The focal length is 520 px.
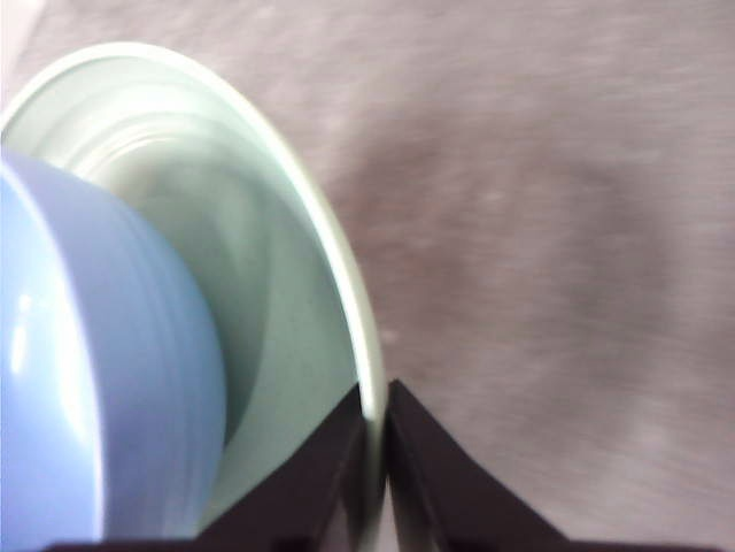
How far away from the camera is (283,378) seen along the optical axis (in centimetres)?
14.5

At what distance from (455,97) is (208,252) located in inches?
7.35

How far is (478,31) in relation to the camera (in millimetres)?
297

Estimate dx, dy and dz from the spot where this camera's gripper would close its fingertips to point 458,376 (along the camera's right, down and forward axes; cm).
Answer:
(3.7, 1.8, 11.6)

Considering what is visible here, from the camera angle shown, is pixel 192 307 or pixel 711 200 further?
pixel 711 200

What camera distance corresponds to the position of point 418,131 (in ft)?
0.972

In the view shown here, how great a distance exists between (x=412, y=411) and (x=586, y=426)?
0.445 feet

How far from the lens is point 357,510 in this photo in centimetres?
10.1

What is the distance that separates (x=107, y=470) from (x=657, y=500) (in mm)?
187

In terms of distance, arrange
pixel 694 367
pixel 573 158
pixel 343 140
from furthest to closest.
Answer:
1. pixel 343 140
2. pixel 573 158
3. pixel 694 367

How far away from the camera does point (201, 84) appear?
0.145 m

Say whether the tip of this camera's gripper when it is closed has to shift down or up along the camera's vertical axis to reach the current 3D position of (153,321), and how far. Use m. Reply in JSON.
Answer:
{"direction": "up", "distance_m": 0.019}

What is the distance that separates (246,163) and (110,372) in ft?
0.238

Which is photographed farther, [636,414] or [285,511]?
[636,414]

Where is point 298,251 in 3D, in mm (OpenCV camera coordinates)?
(-22, -6, 143)

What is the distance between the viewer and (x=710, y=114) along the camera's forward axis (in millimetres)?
222

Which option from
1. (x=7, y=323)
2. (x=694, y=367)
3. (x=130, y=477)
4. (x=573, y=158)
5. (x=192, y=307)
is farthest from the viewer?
(x=573, y=158)

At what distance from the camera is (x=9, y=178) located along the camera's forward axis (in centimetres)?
11.0

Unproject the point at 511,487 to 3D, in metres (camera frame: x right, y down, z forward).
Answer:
(0.056, 0.089, 0.217)

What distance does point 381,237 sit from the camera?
28.5cm

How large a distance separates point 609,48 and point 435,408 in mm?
193

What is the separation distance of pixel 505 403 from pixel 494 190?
105 mm

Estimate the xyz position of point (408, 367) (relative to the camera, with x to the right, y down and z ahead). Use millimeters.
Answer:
(15, 45, 252)

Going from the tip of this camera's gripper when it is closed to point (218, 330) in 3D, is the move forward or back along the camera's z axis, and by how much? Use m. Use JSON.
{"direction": "forward", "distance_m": 0.035}

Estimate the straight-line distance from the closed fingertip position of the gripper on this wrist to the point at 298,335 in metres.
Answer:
0.033

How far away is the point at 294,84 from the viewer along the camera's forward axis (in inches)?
14.29

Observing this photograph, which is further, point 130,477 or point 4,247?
point 4,247
